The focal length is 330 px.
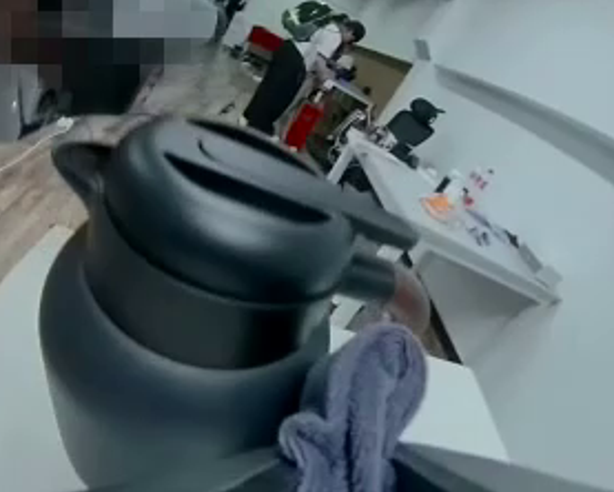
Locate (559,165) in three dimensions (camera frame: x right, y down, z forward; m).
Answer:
(1.369, -0.478, 1.526)

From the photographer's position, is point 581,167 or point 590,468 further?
point 581,167

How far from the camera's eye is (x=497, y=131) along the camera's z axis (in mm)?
2047

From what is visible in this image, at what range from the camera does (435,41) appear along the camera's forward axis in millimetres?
3134

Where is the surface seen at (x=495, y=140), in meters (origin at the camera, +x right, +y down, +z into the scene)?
(1.272, -0.751, 2.052)

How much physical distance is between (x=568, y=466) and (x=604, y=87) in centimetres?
189.0

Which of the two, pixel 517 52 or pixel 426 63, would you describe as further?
pixel 426 63

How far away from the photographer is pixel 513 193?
5.863 feet

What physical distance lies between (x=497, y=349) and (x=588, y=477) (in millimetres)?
786

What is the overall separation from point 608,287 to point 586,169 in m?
0.646

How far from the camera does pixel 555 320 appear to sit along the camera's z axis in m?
1.308

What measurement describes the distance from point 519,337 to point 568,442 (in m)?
0.566

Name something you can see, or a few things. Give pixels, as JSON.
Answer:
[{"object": "cloth", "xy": [355, 457]}]

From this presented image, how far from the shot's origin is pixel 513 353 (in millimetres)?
1462

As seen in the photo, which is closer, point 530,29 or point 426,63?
point 530,29

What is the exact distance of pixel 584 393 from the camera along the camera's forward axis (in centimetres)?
105.4

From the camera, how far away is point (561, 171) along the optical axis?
150.5 cm

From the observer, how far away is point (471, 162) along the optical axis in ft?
7.279
